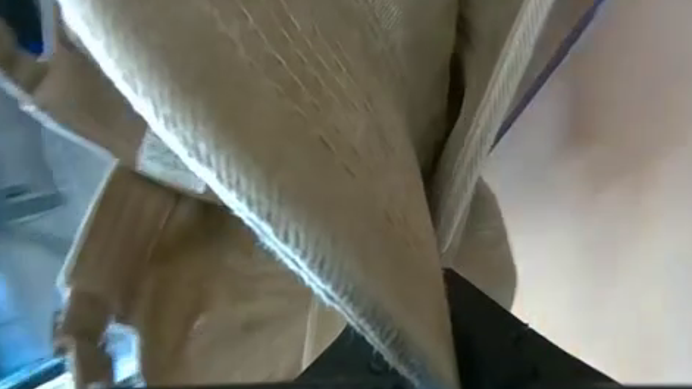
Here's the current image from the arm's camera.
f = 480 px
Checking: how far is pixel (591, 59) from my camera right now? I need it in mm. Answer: 192
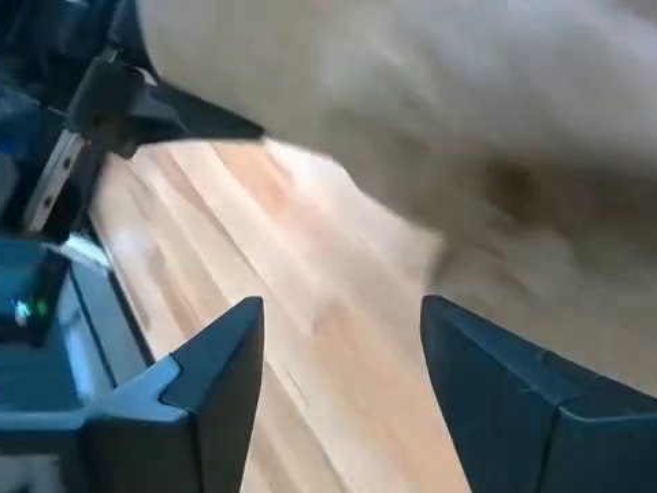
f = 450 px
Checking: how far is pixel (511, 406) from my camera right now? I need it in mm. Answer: 71
